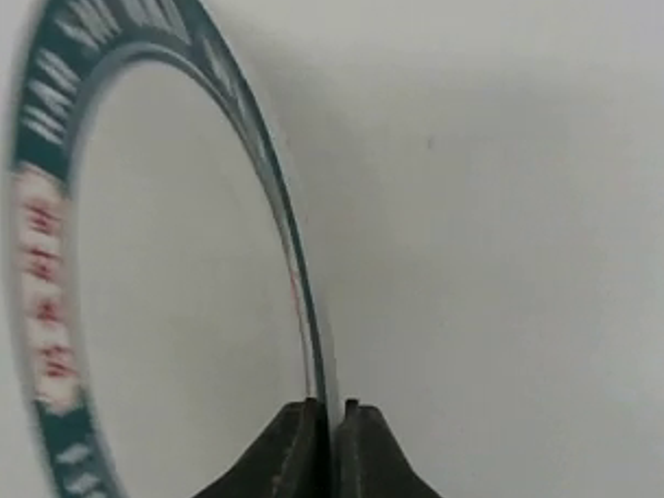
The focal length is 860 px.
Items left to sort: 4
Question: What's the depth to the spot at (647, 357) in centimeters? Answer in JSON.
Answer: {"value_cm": 20.0}

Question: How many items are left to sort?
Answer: 4 items

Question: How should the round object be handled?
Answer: Pinch its rim gently

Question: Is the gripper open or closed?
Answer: Nearly closed, at the rim

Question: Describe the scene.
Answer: A round object with a dark teal band, white lettering and a pale patch with red markings fills the left side. Two dark gripper fingers meet its edge at the bottom. The background is a plain, pale surface.

